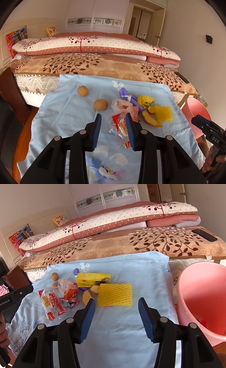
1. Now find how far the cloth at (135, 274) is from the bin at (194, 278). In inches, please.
7.0
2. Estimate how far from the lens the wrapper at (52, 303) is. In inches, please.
8.8
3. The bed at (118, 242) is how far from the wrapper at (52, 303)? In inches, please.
15.2
